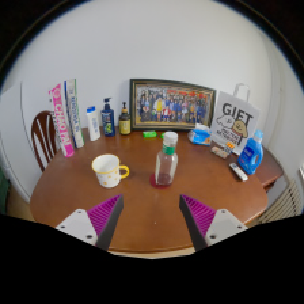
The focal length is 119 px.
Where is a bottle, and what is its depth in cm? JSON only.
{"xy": [166, 159], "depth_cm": 34.3}
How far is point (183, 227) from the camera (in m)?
0.295
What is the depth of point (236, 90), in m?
0.482
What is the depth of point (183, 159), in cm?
56.5
